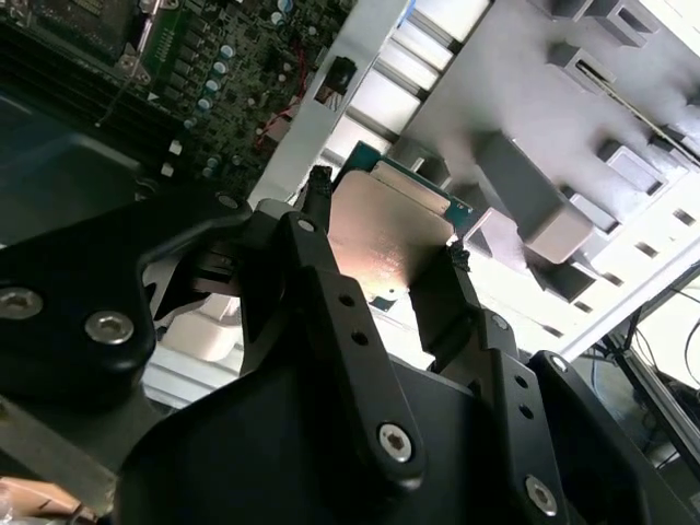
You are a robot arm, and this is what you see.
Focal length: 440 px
distance from camera to the surface at <303, 101>? (Unit: mm) A rough figure will do. Answer: The camera is separated from the surface at <303, 101> by 171mm.
Please report the distance between the lens and the surface at <436, 348>. (Unit: mm) A rough figure will do. Answer: From the lens, the surface at <436, 348> is about 131mm away.
Let me know the depth of the surface at <482, 333>. (Unit: mm) A rough figure will do. Answer: The surface at <482, 333> lies at roughly 111mm from the camera.
Distance from camera to the surface at <629, 182> minus distance to the surface at <372, 43>: what is it? (Unit: mm) A rough figure will do. Answer: The depth of the surface at <629, 182> minus the depth of the surface at <372, 43> comes out to 197mm.
Is distance camera to the surface at <173, 249> smaller than 120mm? True or false? Answer: True
